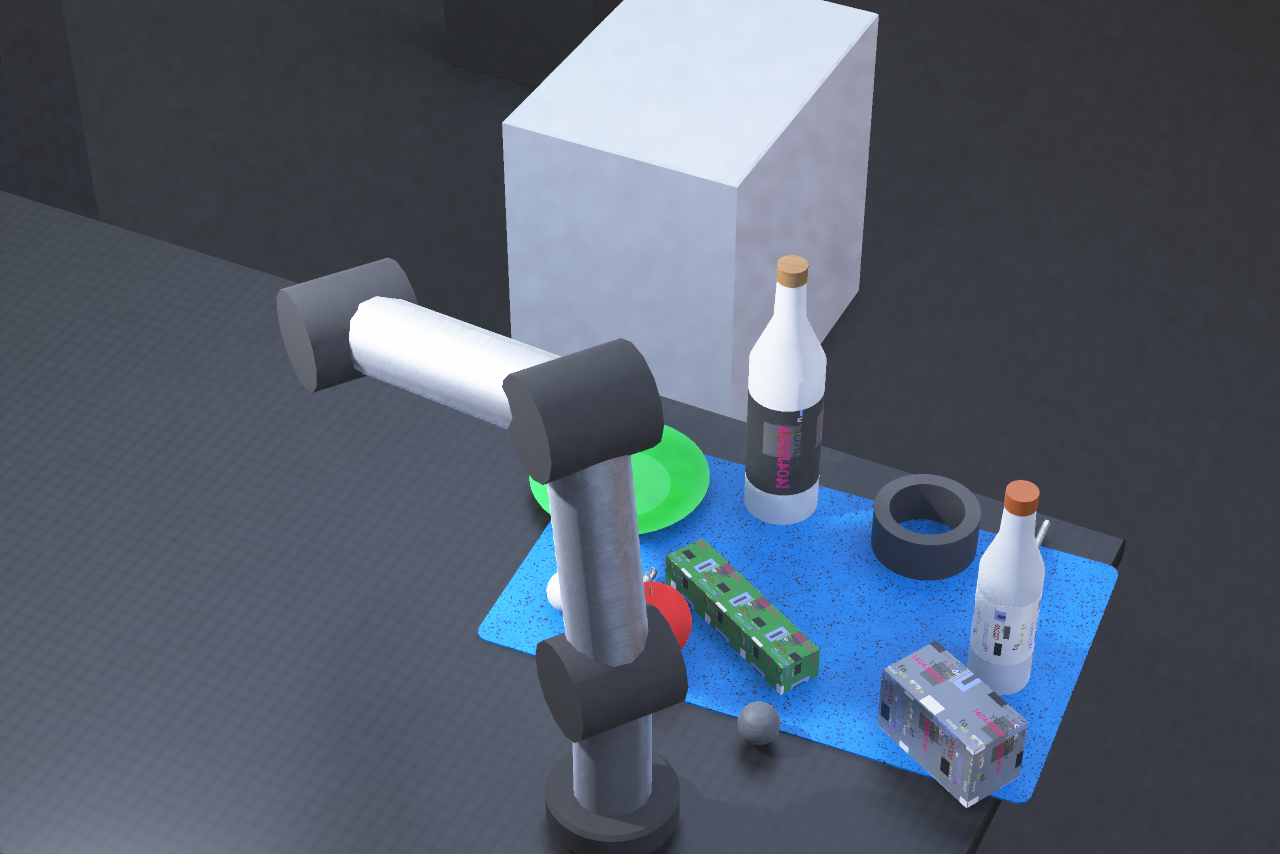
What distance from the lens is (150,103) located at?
4759 mm

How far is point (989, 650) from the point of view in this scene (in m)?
2.250

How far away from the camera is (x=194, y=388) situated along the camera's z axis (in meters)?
2.640

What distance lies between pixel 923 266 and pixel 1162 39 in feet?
3.176

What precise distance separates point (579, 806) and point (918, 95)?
2893 millimetres

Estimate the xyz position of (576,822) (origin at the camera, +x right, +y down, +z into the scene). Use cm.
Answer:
(-5.6, 34.7, 211.9)

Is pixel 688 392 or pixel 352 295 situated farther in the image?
pixel 688 392

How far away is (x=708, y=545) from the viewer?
7.833 ft

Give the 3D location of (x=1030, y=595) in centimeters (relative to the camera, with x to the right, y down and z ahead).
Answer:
(35.7, 15.4, 220.3)

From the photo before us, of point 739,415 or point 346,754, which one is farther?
point 739,415

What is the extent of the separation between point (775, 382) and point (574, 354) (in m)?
0.467

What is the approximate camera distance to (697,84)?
12.307 feet

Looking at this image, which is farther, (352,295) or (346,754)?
(346,754)

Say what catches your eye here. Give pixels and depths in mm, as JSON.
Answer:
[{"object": "bottle", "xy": [1008, 596], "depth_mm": 2200}, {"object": "ball", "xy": [758, 723], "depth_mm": 2207}]

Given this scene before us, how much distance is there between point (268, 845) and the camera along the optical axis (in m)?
2.144

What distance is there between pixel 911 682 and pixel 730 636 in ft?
0.690

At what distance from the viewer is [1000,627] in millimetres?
2226

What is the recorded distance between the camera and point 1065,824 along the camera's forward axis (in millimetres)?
3337
